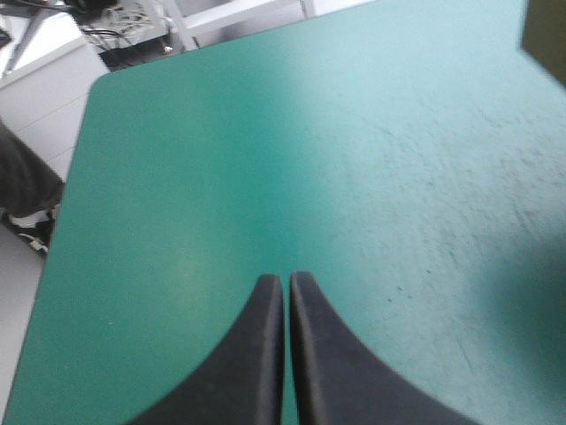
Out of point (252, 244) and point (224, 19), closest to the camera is point (252, 244).
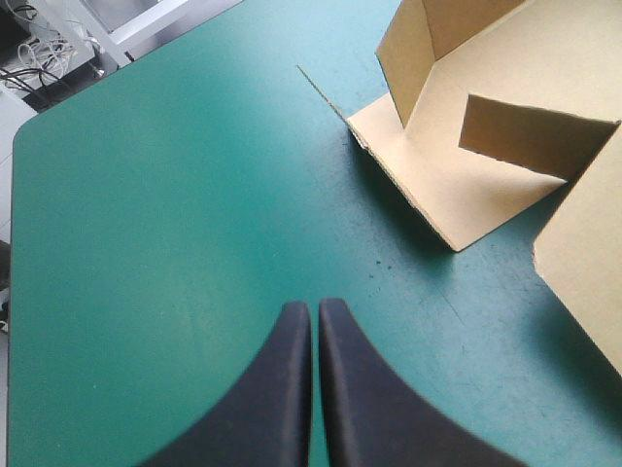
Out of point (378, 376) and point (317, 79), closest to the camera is point (378, 376).
